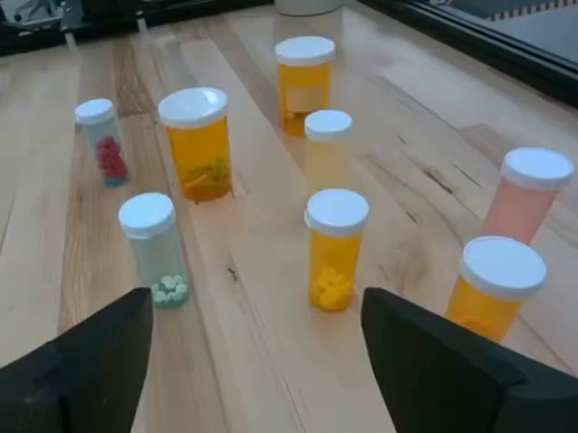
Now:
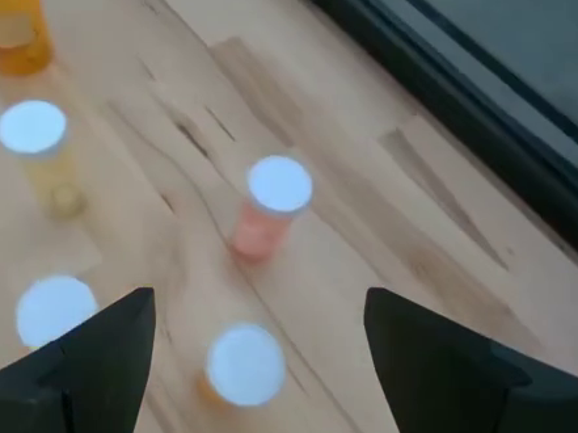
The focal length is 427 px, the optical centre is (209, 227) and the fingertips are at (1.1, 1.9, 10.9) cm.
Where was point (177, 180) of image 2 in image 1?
[423, 206]
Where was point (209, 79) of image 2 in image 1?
[455, 147]
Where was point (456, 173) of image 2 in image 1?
out of view
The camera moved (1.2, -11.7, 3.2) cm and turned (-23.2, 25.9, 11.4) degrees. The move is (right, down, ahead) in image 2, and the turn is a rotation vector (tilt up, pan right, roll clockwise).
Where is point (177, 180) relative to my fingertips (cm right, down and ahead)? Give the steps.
Match in image 1: (423, 206)
Lens distortion: small
Corrected for the turn = (423, 206) rotated by (23.2, -25.9, -11.4) degrees = (199, 5)
Disparity in y = 5 − 180 = -175 px
Pixels from centre = 5 − 227 = -222 px
Depth = (focal length × move down − pixels from centre × move ahead) / disparity = (427 × (-11.7) − (-222) × 3.2) / (-175) = (-4995.9 − (-710.4)) / (-175) = -4285.5 / (-175) = 24.5 cm
Right of the camera = (x − centre x) × depth / focal length = (177 − 209) × 24.5 / 427 = -1.8 cm
Down from the camera = (y − centre y) × depth / focal length = (180 − 227) × 24.5 / 427 = -2.7 cm
Offset = (right, down, depth) − fingertips = (-1.8, -2.7, 24.5) − (1.1, 1.9, 10.9) = (-2.9, -4.6, 13.6) cm
Between the fingers? no
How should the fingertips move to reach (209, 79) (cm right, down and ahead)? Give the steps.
Match in image 1: (455, 147)
Lens distortion: small
Corrected for the turn = (455, 147) rotated by (23.2, -25.9, -11.4) degrees = (222, -66)
Disparity in y = -66 − 79 = -145 px
Pixels from centre = -66 − 227 = -293 px
Depth = (focal length × move down − pixels from centre × move ahead) / disparity = (427 × (-11.7) − (-293) × 3.2) / (-145) = (-4995.9 − (-937.6)) / (-145) = -4058.3 / (-145) = 28.0 cm
Right of the camera = (x − centre x) × depth / focal length = (209 − 209) × 28.0 / 427 = 0.0 cm
Down from the camera = (y − centre y) × depth / focal length = (79 − 227) × 28.0 / 427 = -9.7 cm
Offset = (right, down, depth) − fingertips = (0.0, -9.7, 28.0) − (1.1, 1.9, 10.9) = (-1.1, -11.6, 17.1) cm
Between the fingers? no
